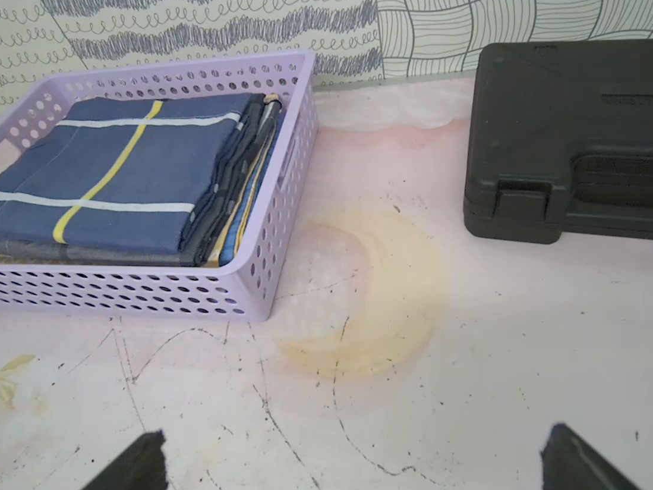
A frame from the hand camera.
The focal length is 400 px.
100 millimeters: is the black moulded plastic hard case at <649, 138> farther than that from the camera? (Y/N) Y.
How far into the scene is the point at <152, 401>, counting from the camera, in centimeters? 31.1 centimeters.
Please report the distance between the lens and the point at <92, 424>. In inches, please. 12.2 inches.
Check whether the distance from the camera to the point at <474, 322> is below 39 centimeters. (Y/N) Y.
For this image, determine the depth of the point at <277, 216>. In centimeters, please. 33.0 centimeters.
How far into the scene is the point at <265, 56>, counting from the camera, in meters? 0.415 meters.
